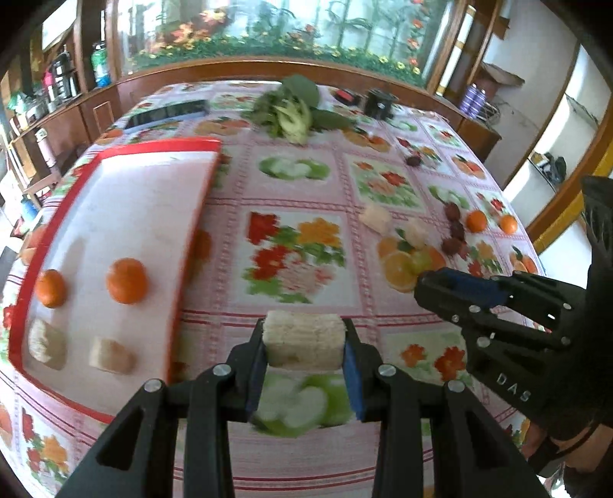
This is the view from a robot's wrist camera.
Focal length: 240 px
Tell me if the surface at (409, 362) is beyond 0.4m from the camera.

no

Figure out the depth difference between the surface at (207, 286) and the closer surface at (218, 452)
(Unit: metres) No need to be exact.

0.13m

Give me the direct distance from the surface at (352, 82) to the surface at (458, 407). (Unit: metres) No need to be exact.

1.34m

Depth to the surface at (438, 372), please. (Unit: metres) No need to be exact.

0.16m

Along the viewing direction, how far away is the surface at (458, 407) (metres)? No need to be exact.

0.05m

